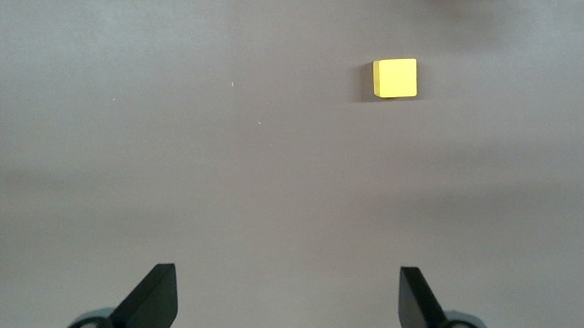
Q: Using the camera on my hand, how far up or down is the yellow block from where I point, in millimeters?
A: up by 103
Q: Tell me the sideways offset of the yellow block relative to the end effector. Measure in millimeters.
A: right by 116
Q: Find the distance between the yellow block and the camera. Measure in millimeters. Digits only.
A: 499
